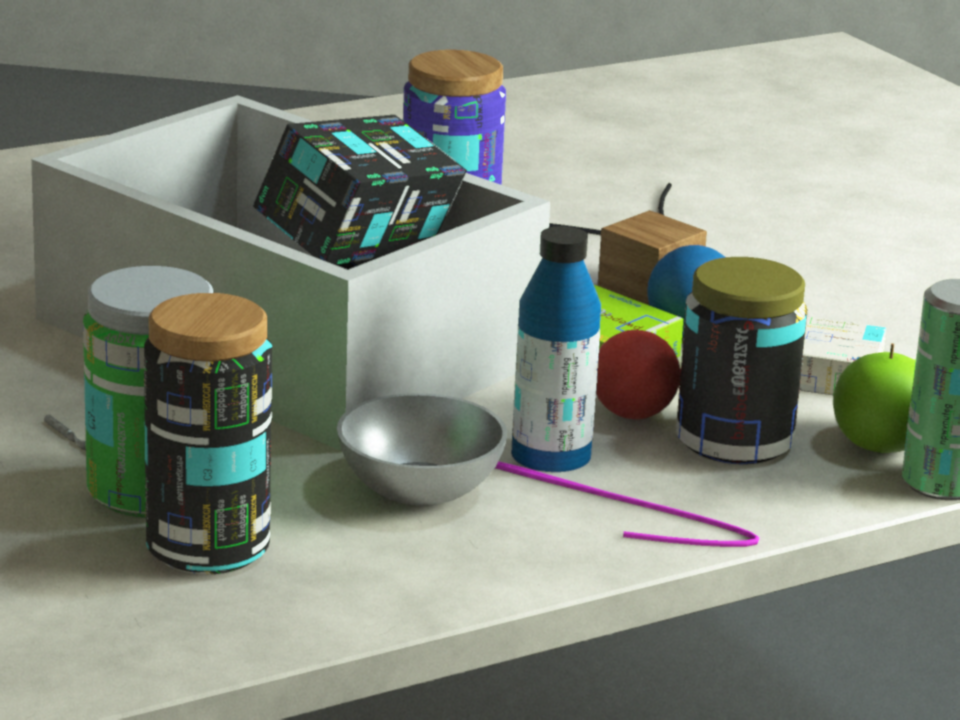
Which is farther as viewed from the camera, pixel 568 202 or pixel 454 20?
pixel 454 20

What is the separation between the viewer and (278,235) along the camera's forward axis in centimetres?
195.8

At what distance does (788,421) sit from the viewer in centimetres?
170.2

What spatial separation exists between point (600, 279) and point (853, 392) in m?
0.29

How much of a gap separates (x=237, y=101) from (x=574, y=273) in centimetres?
41.3

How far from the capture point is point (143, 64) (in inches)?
178.21

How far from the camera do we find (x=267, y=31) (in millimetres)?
4470

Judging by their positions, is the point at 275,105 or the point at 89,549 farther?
the point at 275,105

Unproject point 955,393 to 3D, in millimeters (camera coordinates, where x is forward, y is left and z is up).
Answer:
(1635, -295, -21)

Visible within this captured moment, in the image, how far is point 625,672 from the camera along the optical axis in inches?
110.39

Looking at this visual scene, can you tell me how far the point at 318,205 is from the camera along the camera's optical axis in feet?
5.69

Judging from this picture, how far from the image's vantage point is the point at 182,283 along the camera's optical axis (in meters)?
1.59

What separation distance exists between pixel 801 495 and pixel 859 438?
0.07 meters

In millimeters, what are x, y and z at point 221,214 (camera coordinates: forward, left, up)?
(1968, 193, 109)

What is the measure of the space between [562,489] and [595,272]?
0.36 meters

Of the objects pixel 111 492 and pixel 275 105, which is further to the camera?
pixel 275 105

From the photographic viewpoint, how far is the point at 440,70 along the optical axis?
1928mm

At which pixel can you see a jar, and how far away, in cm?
(207,433), 149.8 cm
